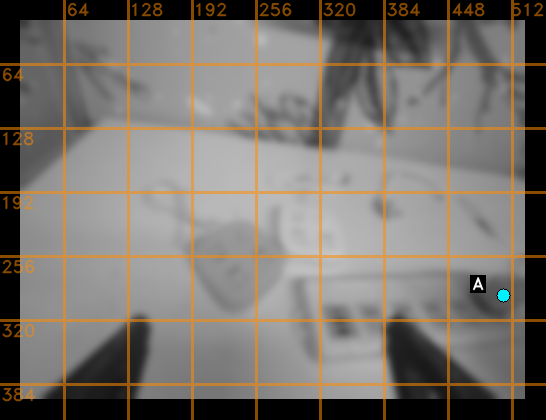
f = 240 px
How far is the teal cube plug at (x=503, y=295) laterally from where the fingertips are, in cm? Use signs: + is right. 27.7
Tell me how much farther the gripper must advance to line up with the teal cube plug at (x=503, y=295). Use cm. 13.3
